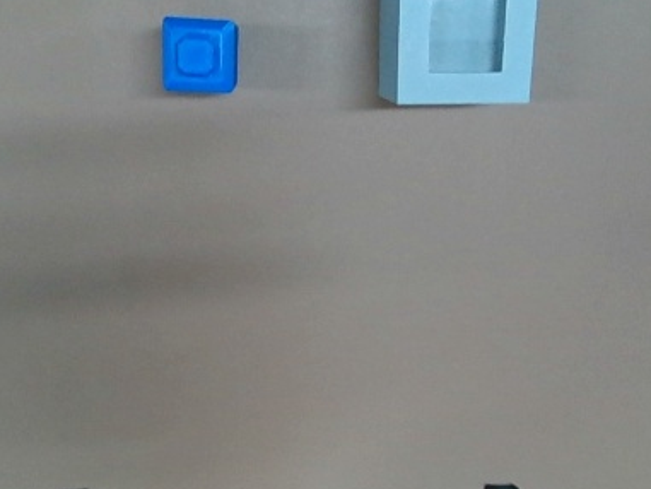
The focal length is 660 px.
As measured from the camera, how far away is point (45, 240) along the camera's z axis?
52.2 cm

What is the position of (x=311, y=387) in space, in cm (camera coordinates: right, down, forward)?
(-1.2, 12.5, 57.5)

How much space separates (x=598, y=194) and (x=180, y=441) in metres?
0.419

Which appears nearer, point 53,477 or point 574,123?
point 574,123

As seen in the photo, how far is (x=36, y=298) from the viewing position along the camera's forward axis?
1.751 feet

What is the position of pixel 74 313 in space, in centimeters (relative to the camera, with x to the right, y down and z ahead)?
(-20.5, 5.7, 54.0)

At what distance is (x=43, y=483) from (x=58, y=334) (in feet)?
0.473

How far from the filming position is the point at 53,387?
1.822ft

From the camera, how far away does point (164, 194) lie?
1.706 ft

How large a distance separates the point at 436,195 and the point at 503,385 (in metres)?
0.188

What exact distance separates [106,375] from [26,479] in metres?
0.126

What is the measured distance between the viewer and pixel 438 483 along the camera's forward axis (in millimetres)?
612

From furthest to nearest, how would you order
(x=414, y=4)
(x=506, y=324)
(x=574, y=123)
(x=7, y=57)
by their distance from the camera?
(x=506, y=324) → (x=574, y=123) → (x=7, y=57) → (x=414, y=4)

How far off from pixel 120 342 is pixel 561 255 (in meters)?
0.380

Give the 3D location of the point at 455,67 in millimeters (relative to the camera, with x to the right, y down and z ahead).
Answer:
(86, -118, 438)

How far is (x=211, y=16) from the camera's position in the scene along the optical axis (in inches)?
19.18

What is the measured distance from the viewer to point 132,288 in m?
0.538

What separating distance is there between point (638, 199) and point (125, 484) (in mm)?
512

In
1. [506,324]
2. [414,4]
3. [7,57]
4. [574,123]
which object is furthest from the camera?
[506,324]

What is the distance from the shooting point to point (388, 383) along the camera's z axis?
58.0 centimetres

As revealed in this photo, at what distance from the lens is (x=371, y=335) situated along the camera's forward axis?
0.566 m

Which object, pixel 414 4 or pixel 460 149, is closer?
pixel 414 4
